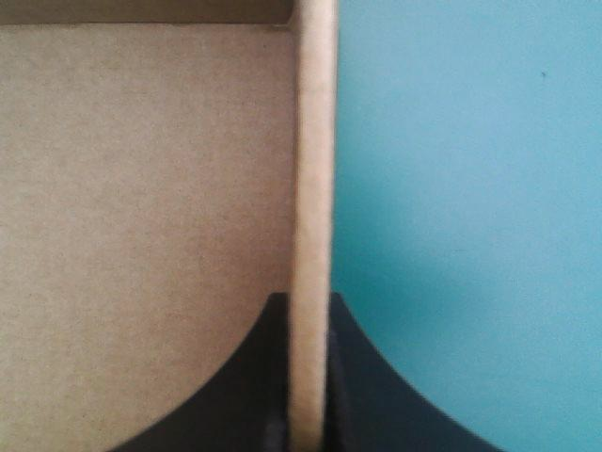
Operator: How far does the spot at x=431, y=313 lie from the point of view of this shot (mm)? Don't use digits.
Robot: one hundred sixty millimetres
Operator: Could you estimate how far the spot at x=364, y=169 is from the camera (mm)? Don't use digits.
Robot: one hundred sixty-one millimetres
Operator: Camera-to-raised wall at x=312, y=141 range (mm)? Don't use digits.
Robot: seventy millimetres
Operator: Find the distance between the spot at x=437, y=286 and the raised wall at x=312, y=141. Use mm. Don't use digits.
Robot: one hundred seven millimetres
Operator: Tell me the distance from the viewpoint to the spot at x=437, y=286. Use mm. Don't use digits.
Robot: one hundred sixty millimetres
